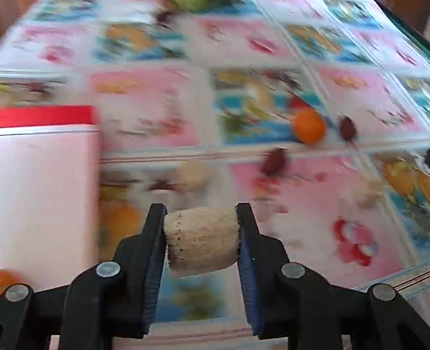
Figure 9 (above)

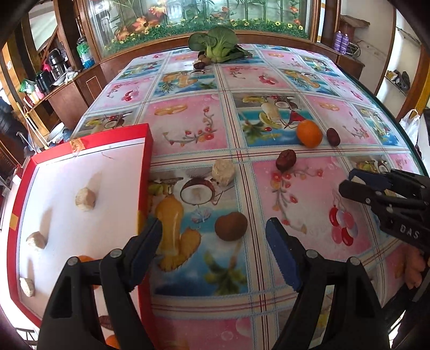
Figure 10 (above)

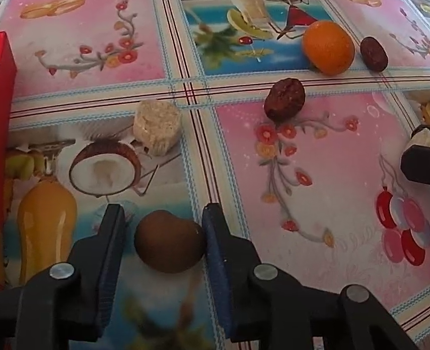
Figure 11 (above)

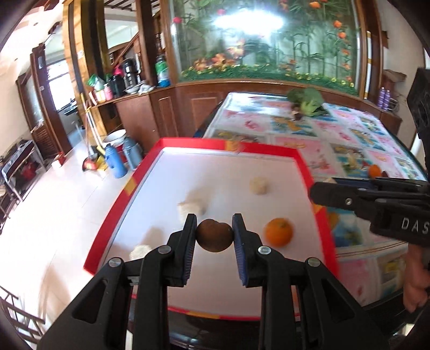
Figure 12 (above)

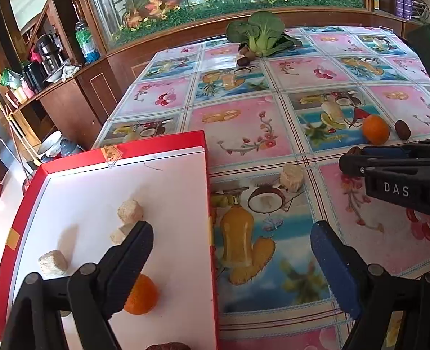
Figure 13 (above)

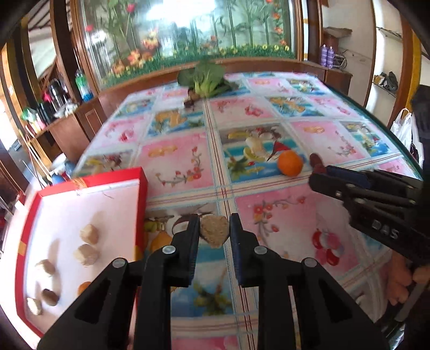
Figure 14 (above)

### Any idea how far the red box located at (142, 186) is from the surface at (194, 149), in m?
Roughly 0.105 m.

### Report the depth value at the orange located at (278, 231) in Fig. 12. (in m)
Roughly 0.153 m.

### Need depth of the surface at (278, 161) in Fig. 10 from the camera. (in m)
Roughly 0.161 m.

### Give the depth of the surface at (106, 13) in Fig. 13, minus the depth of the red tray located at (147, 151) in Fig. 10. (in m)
0.845 m.

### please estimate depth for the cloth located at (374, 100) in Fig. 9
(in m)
Roughly 0.344 m.

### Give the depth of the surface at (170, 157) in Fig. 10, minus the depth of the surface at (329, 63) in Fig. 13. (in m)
-0.169 m.

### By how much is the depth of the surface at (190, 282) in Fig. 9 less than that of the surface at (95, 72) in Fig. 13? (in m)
0.984 m.

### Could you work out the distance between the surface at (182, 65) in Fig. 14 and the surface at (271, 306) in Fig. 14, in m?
Roughly 1.375 m.

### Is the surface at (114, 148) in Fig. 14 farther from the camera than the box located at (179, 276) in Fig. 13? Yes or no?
Yes.

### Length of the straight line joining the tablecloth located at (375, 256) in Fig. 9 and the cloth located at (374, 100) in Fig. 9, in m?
Roughly 0.221 m.

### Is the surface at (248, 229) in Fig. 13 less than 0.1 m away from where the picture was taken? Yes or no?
No.

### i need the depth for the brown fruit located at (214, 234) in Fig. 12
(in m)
Roughly 0.101 m.

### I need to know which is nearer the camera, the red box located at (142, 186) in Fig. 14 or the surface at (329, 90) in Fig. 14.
The red box located at (142, 186) in Fig. 14.

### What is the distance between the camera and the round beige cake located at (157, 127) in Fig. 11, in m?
Roughly 0.135 m.

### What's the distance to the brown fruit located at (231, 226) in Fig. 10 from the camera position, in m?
Roughly 0.123 m.

